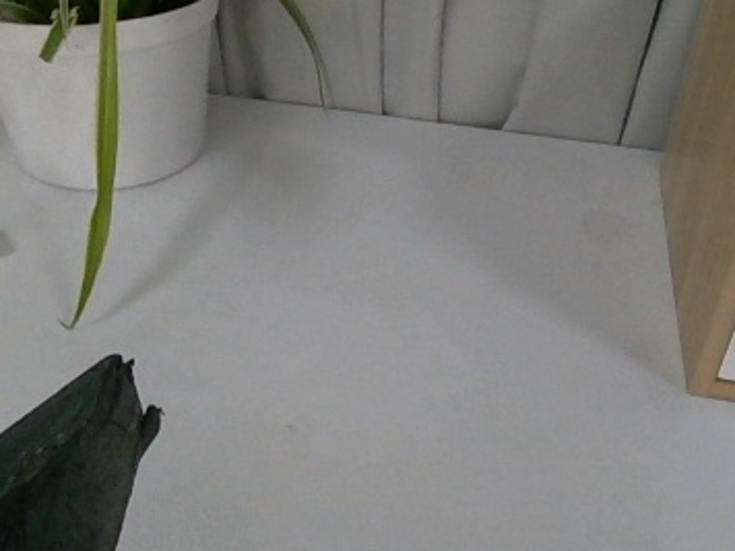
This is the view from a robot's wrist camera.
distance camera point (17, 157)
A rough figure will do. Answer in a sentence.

It's 24 in away.

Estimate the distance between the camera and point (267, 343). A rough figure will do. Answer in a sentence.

I'd say 19 in.

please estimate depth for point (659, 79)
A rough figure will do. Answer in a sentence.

I'd estimate 25 in.

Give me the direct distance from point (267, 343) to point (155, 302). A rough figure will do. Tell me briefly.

Around 3 in, point to point.

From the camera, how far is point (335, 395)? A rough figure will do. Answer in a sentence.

It's 18 in away.

